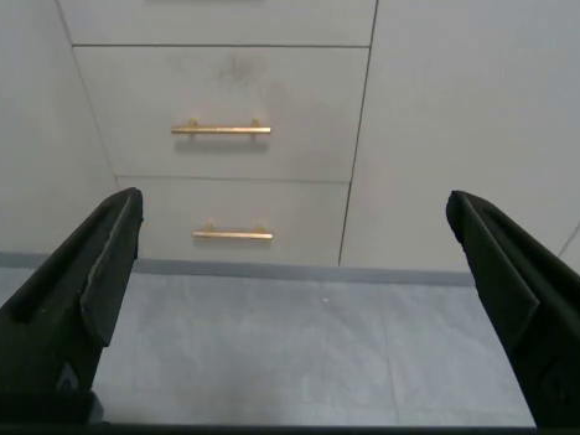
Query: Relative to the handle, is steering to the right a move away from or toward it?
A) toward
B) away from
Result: B
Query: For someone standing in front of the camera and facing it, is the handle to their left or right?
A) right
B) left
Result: A
